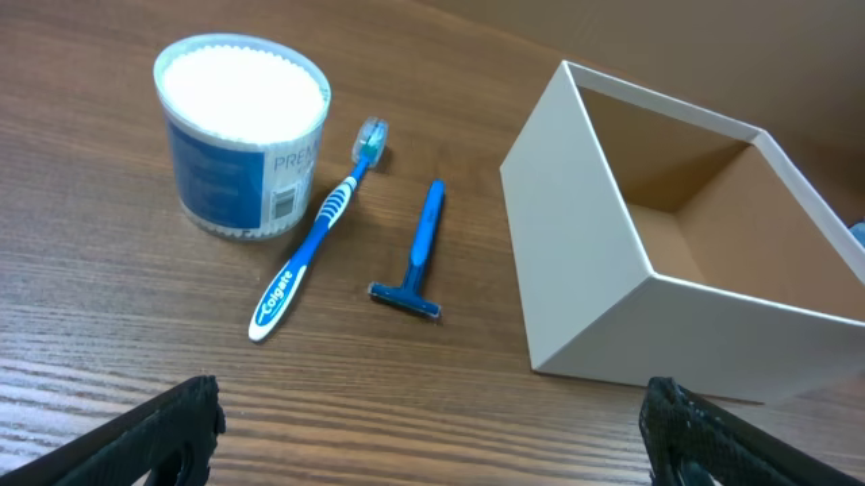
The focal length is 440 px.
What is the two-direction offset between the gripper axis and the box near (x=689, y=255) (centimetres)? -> right: 22.5, then down: 10.6
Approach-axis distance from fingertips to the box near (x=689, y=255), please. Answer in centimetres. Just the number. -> 27.0
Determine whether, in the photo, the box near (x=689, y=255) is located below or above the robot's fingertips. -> above
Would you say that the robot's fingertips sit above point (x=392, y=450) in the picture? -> yes
